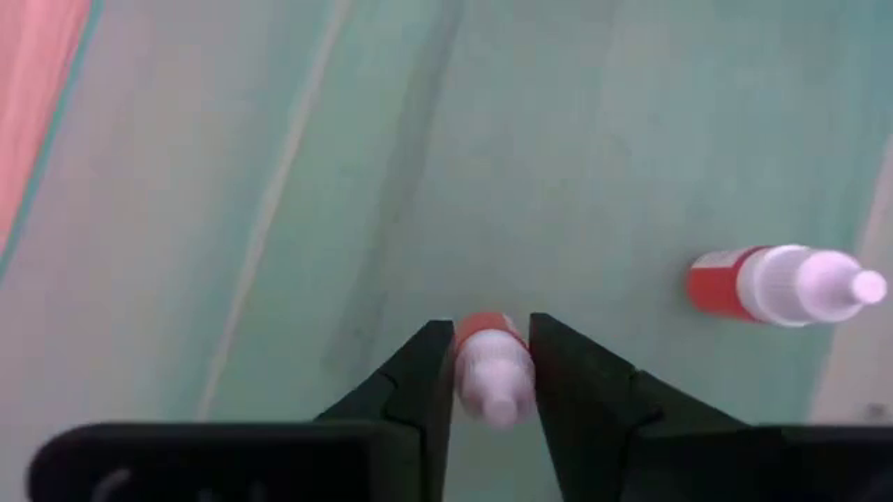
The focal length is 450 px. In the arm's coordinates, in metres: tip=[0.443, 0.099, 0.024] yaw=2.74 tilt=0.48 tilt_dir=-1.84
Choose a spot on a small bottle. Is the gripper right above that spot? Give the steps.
Small bottle: pixel (491, 347)
Where the gripper would land: (492, 330)
Gap right in the image ≈ 0.000 m
Gap up in the image ≈ -0.002 m
Image right, in the arm's axes = (cos(yaw), sin(yaw)) = (cos(2.74), sin(2.74)) = (-0.920, 0.391)
Image up, in the arm's axes = (-sin(yaw), cos(yaw)) = (-0.391, -0.920)
Move = gap right × image right + gap up × image up = 0.000 × (-0.920, 0.391) + (-0.002) × (-0.391, -0.920) = (0.001, 0.002) m
Target = tip + move = (0.443, 0.099) + (0.001, 0.002) = (0.444, 0.101) m
Length of the move = √(0.001² + 0.002²) = 0.002 m
Lined up (within 0.02 m)? 0.002 < 0.02, so yes
